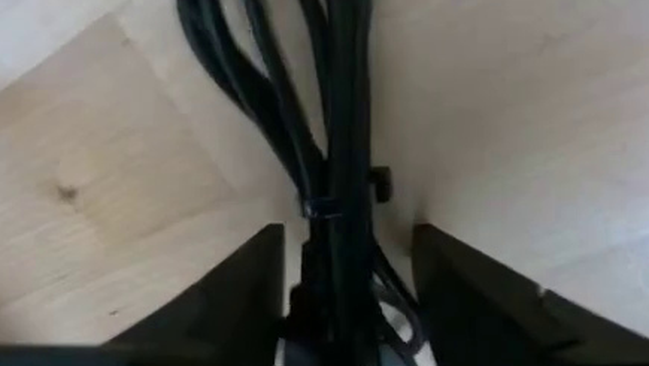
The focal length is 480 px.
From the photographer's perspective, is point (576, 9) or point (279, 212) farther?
point (279, 212)

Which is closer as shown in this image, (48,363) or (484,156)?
(48,363)

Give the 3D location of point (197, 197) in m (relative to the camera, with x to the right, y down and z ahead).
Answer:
(-0.028, 0.003, 0.106)

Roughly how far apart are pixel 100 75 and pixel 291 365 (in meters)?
0.069

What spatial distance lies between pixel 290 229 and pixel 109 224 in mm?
44

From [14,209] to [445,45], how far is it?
0.106 m

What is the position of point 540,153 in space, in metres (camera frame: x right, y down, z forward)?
(0.040, -0.006, 0.093)

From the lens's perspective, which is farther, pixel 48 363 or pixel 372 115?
pixel 372 115

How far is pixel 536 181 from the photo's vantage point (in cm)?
9.6

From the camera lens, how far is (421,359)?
0.118 m

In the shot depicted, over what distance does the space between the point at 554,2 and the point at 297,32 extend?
0.043 m

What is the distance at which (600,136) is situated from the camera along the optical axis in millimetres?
91

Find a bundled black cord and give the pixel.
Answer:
(288, 81)

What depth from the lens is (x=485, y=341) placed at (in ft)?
0.242

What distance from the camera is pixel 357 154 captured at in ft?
0.275

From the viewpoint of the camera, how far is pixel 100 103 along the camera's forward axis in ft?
0.324

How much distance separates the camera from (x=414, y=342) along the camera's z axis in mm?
107

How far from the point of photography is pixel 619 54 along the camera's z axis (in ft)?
0.276
